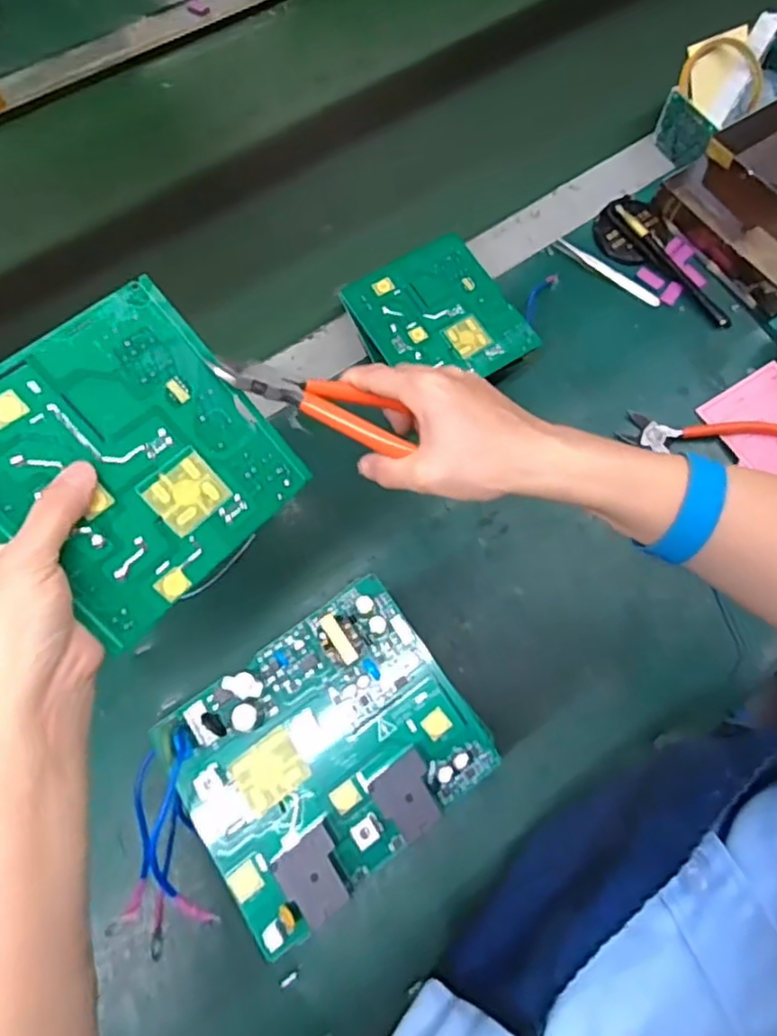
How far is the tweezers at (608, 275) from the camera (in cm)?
62.7
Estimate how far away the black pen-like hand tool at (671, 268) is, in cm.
62.8
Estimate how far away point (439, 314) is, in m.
0.550
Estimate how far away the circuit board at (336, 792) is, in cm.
32.0
